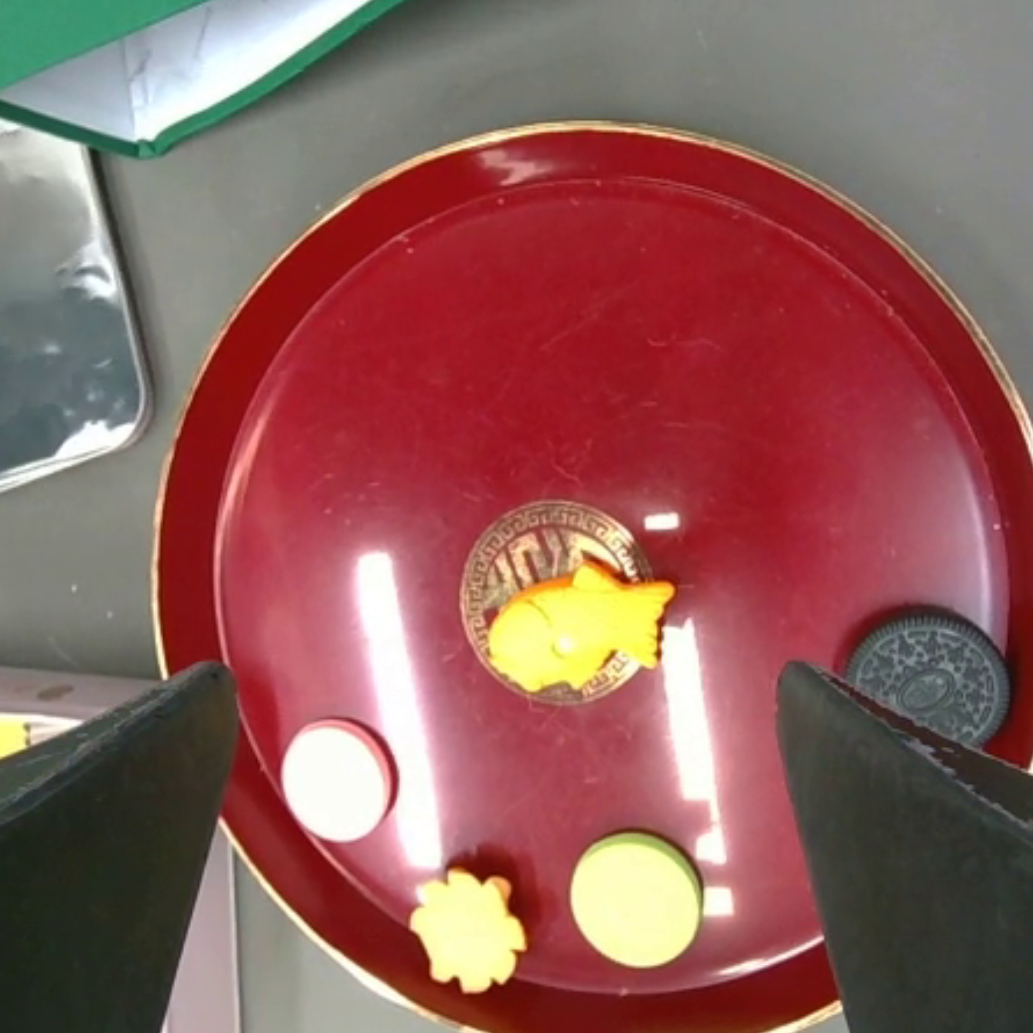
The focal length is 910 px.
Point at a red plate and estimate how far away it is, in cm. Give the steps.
Pixel: (644, 328)
Endpoints: (308, 930), (890, 236)
Span in pixels = sqrt((890 - 308)**2 + (930 - 236)**2) = 906 px
True span ~ 30.0 cm
Depth = focal length * true span / span in pixels = 910 * 30.0 / 906 = 30.1 cm
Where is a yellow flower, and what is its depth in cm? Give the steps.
Pixel: (472, 938)
Endpoints: (446, 876), (493, 982)
Span in pixels = sqrt((493 - 446)**2 + (982 - 876)**2) = 116 px
True span ~ 4.0 cm
Depth = focal length * true span / span in pixels = 910 * 4.0 / 116 = 31.4 cm
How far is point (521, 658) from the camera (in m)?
0.299
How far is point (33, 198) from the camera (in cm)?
37.1
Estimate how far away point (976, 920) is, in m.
0.086
